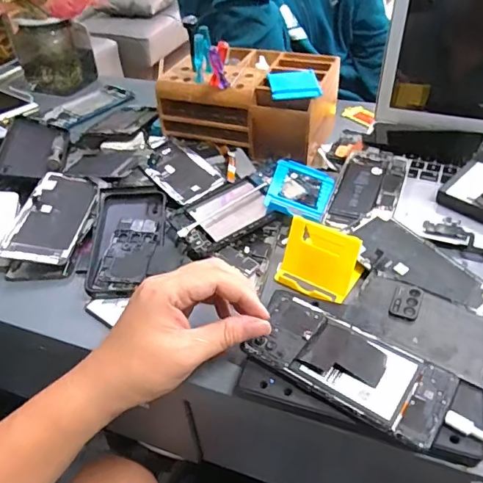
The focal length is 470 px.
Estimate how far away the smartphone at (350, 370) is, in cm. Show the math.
Edge pixels: (243, 345), (435, 441)
Actual span across the view ≈ 16.9 cm
Span in the image = √((435 - 243)² + (441 - 345)²) = 215 px
Depth = focal length × actual span / span in the image = 470 × 16.9 / 215 = 36.9 cm
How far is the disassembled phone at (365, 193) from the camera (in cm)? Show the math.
Edge pixels: (374, 149), (347, 228)
Actual span across the view ≈ 9.7 cm
Span in the image = √((374 - 347)² + (228 - 149)²) = 83 px
Depth = focal length × actual span / span in the image = 470 × 9.7 / 83 = 54.9 cm
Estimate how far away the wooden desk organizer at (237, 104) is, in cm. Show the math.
Edge pixels: (155, 95), (336, 111)
Actual span across the view ≈ 24.6 cm
Span in the image = √((336 - 155)² + (111 - 95)²) = 182 px
Depth = focal length × actual span / span in the image = 470 × 24.6 / 182 = 63.5 cm
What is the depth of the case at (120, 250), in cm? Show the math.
Edge pixels: (136, 191), (119, 295)
Actual span across the view ≈ 11.6 cm
Span in the image = √((136 - 119)² + (295 - 191)²) = 105 px
Depth = focal length × actual span / span in the image = 470 × 11.6 / 105 = 51.9 cm
